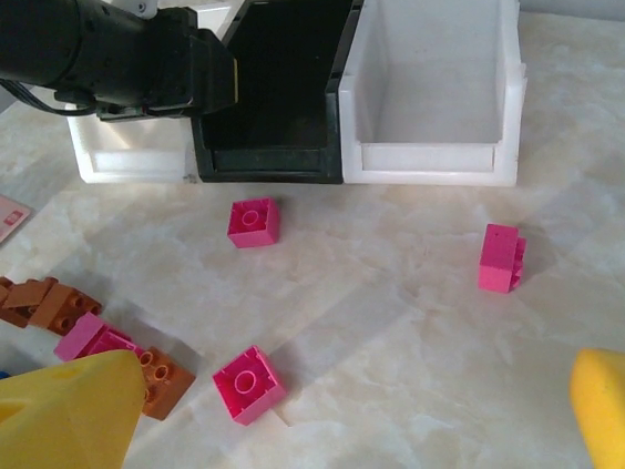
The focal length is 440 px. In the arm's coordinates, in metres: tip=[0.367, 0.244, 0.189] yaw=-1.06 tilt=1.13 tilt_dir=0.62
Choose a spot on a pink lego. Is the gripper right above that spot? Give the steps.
Pink lego: pixel (249, 386)
Going straight down, the gripper lands: below the picture
Offset right in the picture ≈ -0.099 m
Offset up in the picture ≈ 0.046 m
Picture right, in the arm's axes = (cos(yaw), sin(yaw)) = (cos(-1.06), sin(-1.06)) = (0.489, -0.872)
Picture up, in the arm's axes = (-sin(yaw), cos(yaw)) = (0.872, 0.489)
Move = offset right × picture right + offset up × picture up = -0.099 × (0.489, -0.872) + 0.046 × (0.872, 0.489) = (-0.008, 0.109) m
Goal = tip + move = (0.367, 0.244) + (-0.008, 0.109) = (0.359, 0.353) m
Length of the move = √((-0.008)² + 0.109²) = 0.109 m
Lined up (within 0.02 m)? 0.109 ≥ 0.02, so no
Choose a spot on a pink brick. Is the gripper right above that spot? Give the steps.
Pink brick: pixel (255, 220)
Going straight down, the gripper lands: below the picture
Offset right in the picture ≈ -0.112 m
Offset up in the picture ≈ 0.169 m
Picture right, in the arm's axes = (cos(yaw), sin(yaw)) = (cos(-1.06), sin(-1.06)) = (0.489, -0.872)
Picture up, in the arm's axes = (-sin(yaw), cos(yaw)) = (0.872, 0.489)
Move = offset right × picture right + offset up × picture up = -0.112 × (0.489, -0.872) + 0.169 × (0.872, 0.489) = (0.093, 0.180) m
Goal = tip + move = (0.367, 0.244) + (0.093, 0.180) = (0.460, 0.424) m
Length of the move = √(0.093² + 0.180²) = 0.203 m
Lined up (within 0.02 m)? 0.203 ≥ 0.02, so no
